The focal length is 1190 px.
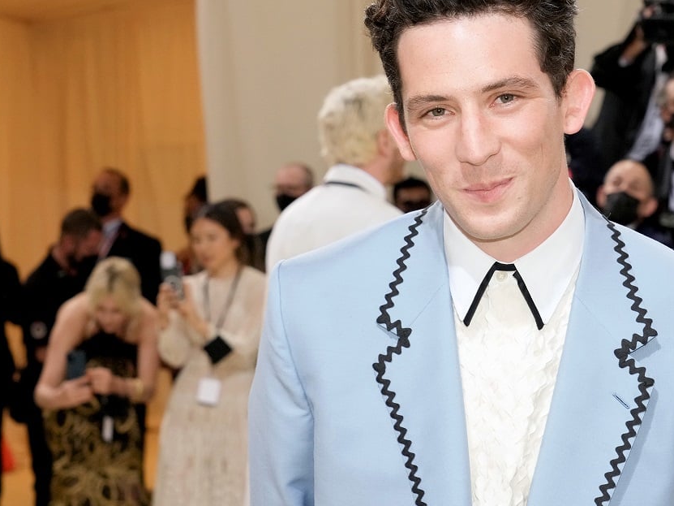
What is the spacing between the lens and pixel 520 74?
4.22 feet

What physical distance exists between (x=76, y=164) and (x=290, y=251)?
7.16 meters

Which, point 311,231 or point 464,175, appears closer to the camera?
point 464,175

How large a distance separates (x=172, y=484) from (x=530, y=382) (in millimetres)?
3258

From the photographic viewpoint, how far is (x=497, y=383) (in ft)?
4.54

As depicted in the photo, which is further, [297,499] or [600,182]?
[600,182]

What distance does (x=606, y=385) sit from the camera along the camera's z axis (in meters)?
1.32

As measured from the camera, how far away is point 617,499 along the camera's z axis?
1.30 meters

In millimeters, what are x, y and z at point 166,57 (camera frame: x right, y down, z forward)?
(-1363, -1566, 9552)

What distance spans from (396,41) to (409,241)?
0.84ft

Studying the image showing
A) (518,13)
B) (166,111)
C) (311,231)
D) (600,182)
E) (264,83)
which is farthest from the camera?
(166,111)

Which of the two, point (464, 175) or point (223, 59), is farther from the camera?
point (223, 59)

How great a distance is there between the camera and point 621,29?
15.6 feet

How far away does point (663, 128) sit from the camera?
419 cm

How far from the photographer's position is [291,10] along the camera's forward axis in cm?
532

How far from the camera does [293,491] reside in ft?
4.76

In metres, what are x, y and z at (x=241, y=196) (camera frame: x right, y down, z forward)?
(-0.44, -0.26, 5.45)

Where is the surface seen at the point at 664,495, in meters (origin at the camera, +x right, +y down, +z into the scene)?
(0.36, 0.27, 1.29)

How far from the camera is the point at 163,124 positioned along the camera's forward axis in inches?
380

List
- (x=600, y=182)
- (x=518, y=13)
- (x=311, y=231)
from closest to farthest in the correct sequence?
(x=518, y=13) < (x=311, y=231) < (x=600, y=182)

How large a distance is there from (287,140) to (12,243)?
4.81 m

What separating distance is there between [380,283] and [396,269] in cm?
3

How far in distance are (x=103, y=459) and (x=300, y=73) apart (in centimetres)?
190
